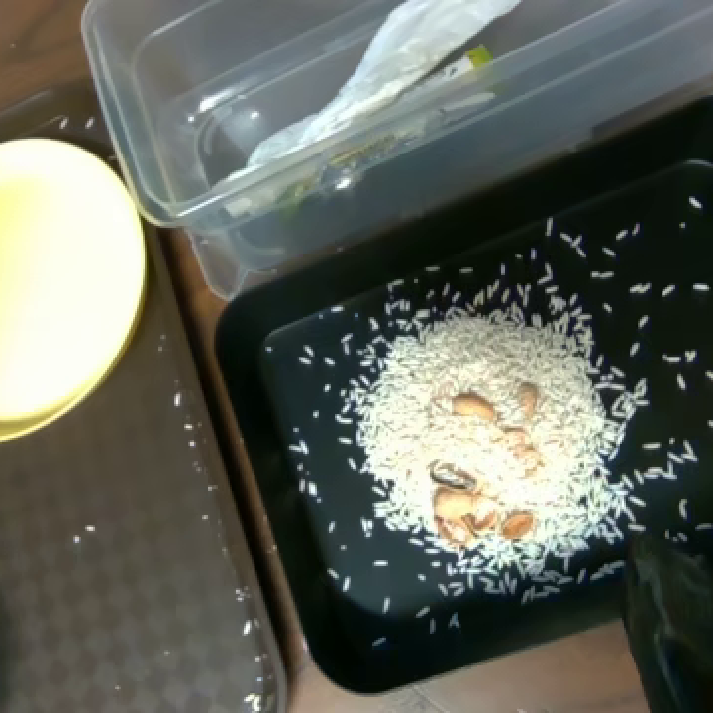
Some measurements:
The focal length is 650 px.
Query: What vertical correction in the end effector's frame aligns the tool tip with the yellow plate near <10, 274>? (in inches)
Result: Down 1.8 inches.
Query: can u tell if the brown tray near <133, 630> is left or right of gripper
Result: Left.
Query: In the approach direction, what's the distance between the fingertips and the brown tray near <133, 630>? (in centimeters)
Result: 16.6 centimeters.
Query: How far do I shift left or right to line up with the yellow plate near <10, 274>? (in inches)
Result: Left 7.0 inches.
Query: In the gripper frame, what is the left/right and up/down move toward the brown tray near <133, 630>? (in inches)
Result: Left 3.3 inches and down 7.6 inches.
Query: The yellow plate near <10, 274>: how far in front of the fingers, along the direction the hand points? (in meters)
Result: 0.302 meters.
